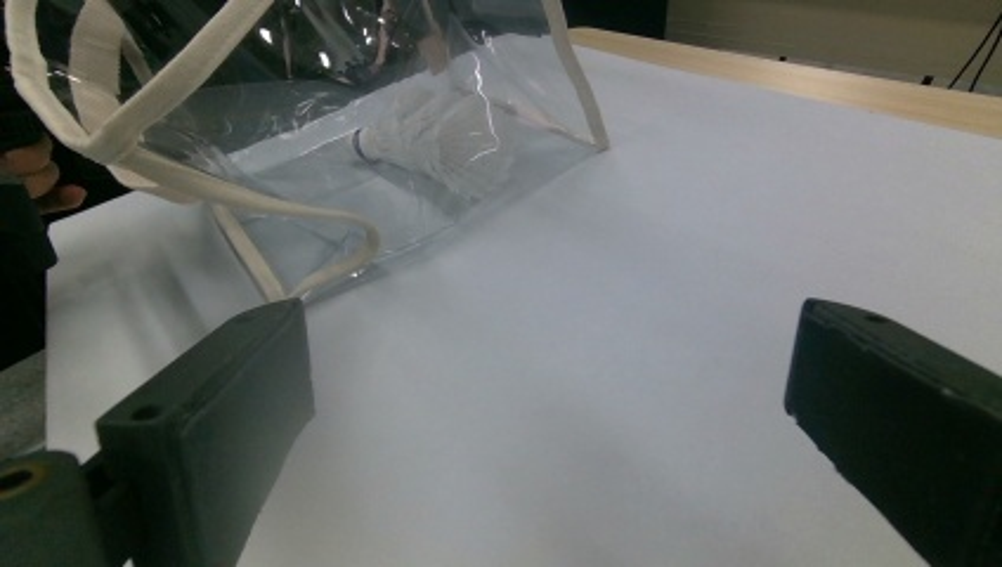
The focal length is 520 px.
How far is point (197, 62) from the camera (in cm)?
18.1
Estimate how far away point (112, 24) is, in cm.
28.6
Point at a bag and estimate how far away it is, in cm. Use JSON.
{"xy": [343, 116], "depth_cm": 49.4}
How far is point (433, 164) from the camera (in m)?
0.38
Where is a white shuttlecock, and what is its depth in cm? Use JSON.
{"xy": [440, 135], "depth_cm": 41.4}
